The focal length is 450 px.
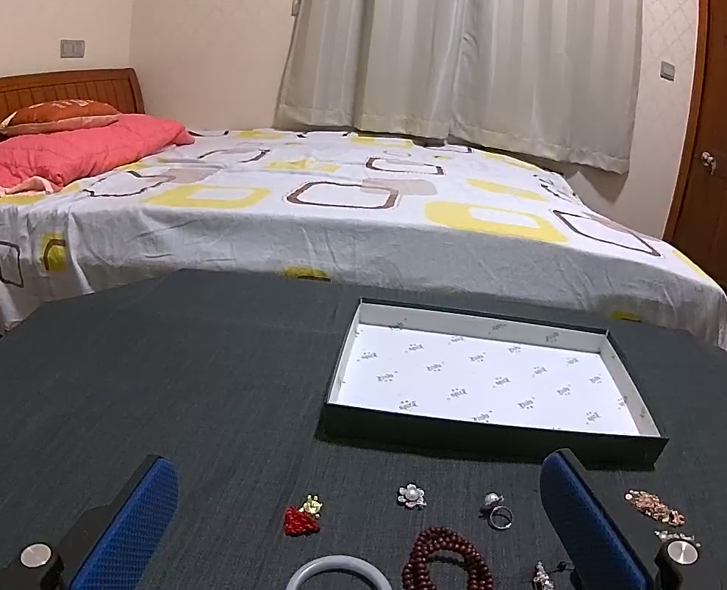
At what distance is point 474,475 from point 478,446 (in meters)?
0.03

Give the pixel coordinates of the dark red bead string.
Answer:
(450, 577)

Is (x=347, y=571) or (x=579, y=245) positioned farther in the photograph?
(x=579, y=245)

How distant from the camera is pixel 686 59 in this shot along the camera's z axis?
163.7 cm

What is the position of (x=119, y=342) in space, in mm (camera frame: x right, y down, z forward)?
(-297, 53, 489)

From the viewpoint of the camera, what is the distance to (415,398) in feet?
1.42

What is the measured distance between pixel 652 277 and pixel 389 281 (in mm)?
481

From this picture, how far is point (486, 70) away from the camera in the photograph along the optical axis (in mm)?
1780

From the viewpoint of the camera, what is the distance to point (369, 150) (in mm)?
1582

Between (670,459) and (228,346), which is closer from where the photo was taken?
(670,459)

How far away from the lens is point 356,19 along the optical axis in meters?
1.78

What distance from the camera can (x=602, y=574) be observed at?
0.07 m

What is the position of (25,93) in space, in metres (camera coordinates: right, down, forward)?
(-1.285, -0.811, 1.242)

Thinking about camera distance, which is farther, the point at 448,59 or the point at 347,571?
the point at 448,59

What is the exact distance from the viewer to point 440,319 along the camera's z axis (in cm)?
54.9

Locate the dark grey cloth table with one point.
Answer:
(75, 400)

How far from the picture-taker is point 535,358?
513 millimetres

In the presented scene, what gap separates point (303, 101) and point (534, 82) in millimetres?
1046

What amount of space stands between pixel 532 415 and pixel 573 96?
6.212 ft
